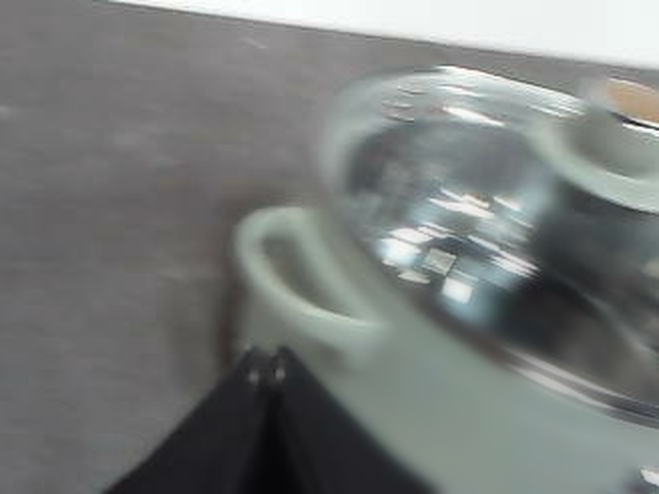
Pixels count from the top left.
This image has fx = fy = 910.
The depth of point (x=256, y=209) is 56.4 centimetres.
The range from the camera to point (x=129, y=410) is 40.6 centimetres.
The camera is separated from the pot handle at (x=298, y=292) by 34.2 centimetres.
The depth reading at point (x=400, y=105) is 42.2 centimetres.
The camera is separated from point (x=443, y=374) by 31.8 centimetres.
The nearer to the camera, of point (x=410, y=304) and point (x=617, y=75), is point (x=410, y=304).
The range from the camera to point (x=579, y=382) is 30.2 centimetres.
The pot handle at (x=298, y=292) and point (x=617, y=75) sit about 70.6 centimetres from each other.
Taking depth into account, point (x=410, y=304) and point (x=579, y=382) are 5.8 centimetres apart.
